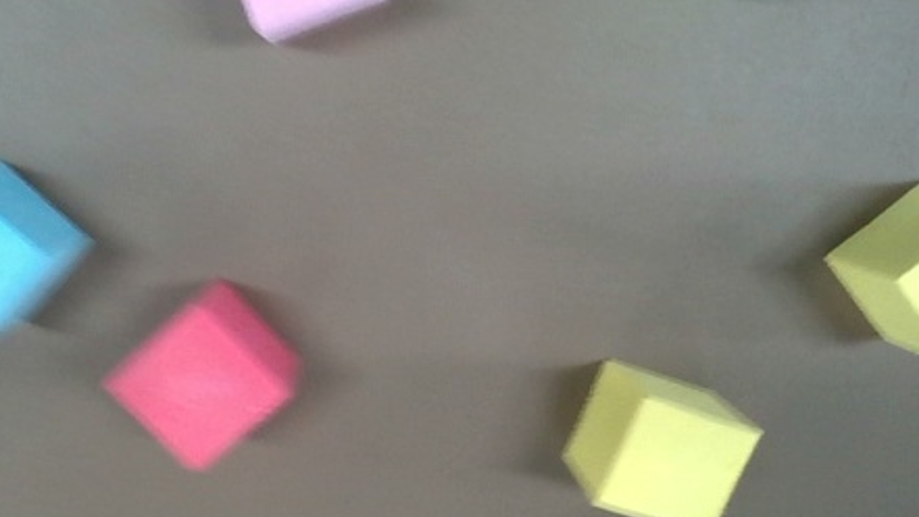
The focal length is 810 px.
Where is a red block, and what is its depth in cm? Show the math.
Location: (205, 374)
Edge pixels: (153, 432), (267, 323)
Size in pixels = sqrt((267 - 153)^2 + (432 - 323)^2) = 158 px
Real size: about 8.0 cm
Distance = focal length * real size / size in pixels = 810 * 8.0 / 158 = 41.0 cm
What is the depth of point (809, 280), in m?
0.429
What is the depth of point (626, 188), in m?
0.415
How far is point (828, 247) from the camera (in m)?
0.423
